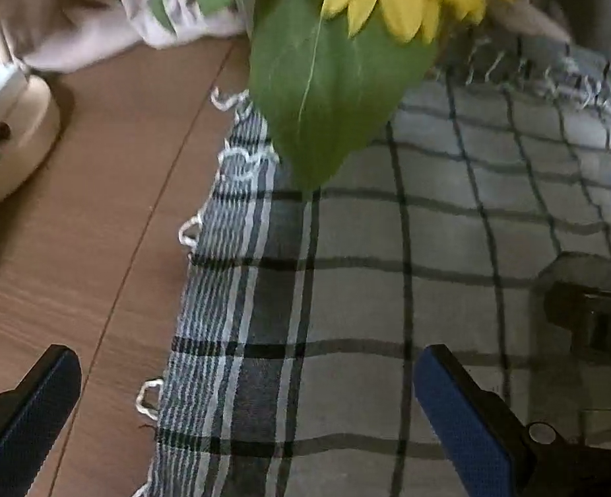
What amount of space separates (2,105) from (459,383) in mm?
391

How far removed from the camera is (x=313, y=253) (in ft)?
0.804

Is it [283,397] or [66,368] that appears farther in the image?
[283,397]

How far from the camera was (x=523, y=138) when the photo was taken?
307mm

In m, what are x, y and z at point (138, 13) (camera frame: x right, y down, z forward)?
(-0.177, -0.261, 0.364)

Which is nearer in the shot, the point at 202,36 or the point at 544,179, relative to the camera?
the point at 544,179

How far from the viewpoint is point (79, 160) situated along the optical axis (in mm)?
296

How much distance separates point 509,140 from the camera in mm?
304

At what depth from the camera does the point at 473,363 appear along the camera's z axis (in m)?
0.208

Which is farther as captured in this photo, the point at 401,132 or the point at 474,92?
the point at 474,92

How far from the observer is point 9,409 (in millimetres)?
64

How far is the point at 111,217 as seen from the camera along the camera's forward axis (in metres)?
0.264

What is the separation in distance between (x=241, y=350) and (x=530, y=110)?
0.333m

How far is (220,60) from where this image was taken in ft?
1.194

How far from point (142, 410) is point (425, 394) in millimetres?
156

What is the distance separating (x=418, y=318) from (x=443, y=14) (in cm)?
15.9

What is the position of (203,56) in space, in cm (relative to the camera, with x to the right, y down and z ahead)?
(-10.0, -19.8, 37.3)

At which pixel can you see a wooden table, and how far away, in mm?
(94, 207), 268 mm
